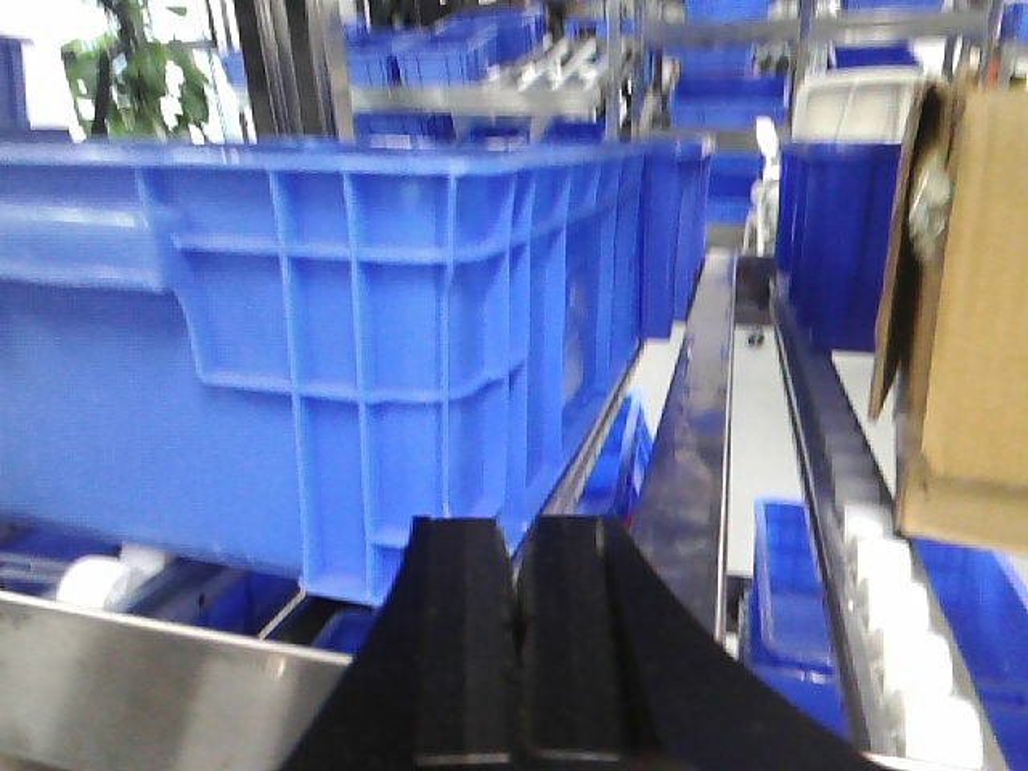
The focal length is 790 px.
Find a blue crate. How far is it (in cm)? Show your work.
Pixel: (837, 196)
Opposite edges: (827, 349), (841, 143)
Size in pixels = sqrt((841 - 827)^2 + (349 - 143)^2) = 206 px
True size: about 16.7 cm
Distance from the camera = focal length * true size / size in pixels = 790 * 16.7 / 206 = 64.0 cm
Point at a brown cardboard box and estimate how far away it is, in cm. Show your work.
Pixel: (954, 304)
Opposite edges: (949, 87), (949, 538)
Size in pixels = 538 - 87 = 451 px
True size: about 19.7 cm
Distance from the camera = focal length * true size / size in pixels = 790 * 19.7 / 451 = 34.5 cm
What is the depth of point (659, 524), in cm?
33.0
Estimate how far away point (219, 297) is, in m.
0.29
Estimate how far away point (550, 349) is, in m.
0.39
